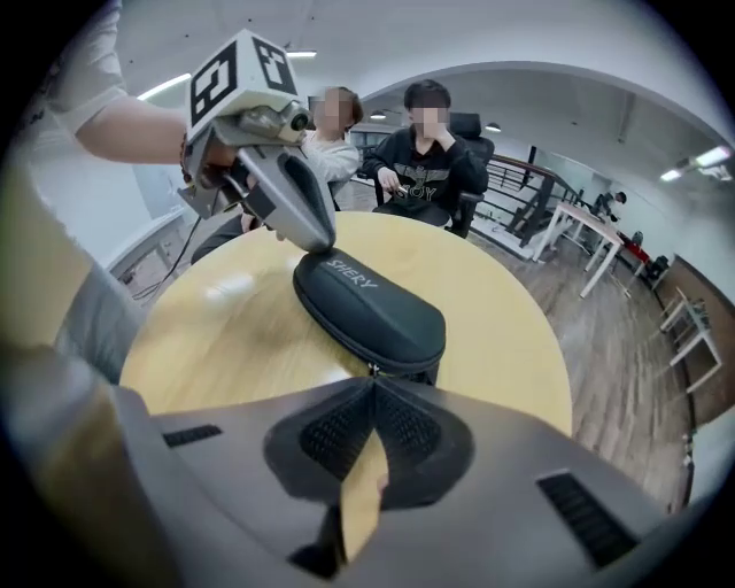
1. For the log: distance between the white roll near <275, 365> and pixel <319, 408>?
I can't answer that: there isn't a white roll in the photo.
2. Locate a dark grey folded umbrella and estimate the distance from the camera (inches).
The camera can't see the dark grey folded umbrella from here.
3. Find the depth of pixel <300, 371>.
5.2in
